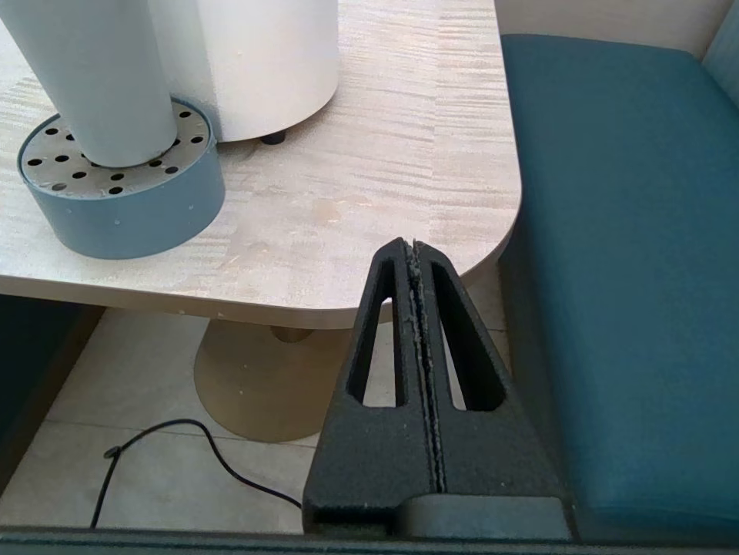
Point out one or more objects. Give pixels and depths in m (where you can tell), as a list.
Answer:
- cup [92,77]: 0.260 m
- tray [122,192]: 0.286 m
- cable [210,440]

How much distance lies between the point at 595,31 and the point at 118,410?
151.0 centimetres

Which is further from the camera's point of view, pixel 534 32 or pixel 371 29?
pixel 534 32

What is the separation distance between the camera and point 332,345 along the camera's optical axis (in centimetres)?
113.8

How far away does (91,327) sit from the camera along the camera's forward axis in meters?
1.112

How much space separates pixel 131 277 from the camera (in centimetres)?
30.6

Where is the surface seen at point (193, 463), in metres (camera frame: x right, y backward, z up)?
(-0.341, -0.948, -0.359)

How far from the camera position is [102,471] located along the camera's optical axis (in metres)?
0.930

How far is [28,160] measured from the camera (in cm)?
30.7

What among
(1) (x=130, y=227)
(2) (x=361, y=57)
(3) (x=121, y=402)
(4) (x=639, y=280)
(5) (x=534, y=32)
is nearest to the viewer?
(1) (x=130, y=227)

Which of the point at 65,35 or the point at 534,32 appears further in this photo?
the point at 534,32

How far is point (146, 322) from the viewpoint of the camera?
1165 millimetres

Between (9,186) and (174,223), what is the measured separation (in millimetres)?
164

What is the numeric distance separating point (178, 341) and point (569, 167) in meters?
0.901

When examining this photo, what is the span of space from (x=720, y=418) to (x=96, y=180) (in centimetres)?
68.0

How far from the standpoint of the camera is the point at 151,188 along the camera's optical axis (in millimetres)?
291

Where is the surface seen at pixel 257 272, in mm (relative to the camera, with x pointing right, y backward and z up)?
(-71, -313, 3)

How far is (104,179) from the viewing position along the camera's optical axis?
0.297 metres
